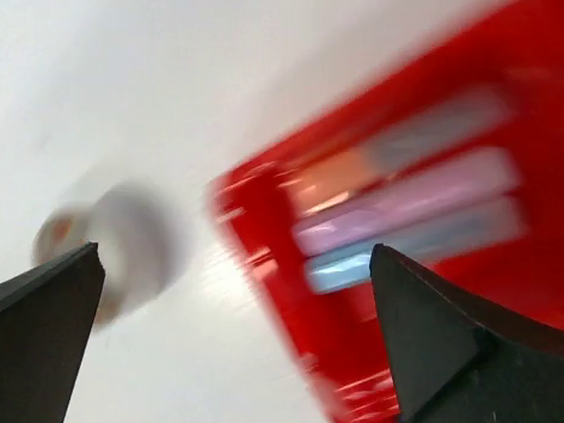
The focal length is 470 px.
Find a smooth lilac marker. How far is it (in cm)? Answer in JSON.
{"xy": [479, 175], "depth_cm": 23.7}
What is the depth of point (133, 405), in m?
0.38
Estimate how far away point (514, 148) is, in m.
0.24
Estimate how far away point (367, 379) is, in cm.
21.4
